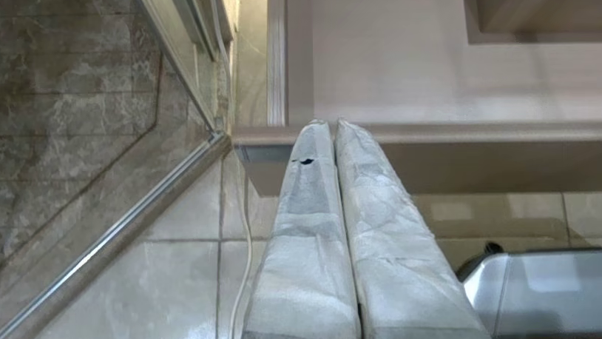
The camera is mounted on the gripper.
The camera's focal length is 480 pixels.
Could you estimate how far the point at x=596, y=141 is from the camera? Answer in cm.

36.9 cm, roughly.

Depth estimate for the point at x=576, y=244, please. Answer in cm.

78.7 cm or so.

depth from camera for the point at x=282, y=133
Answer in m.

Roughly 0.356 m.

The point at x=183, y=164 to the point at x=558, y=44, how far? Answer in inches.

~21.9 in

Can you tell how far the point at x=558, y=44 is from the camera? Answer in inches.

Somewhere near 23.4 in.

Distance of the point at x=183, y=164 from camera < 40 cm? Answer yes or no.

no

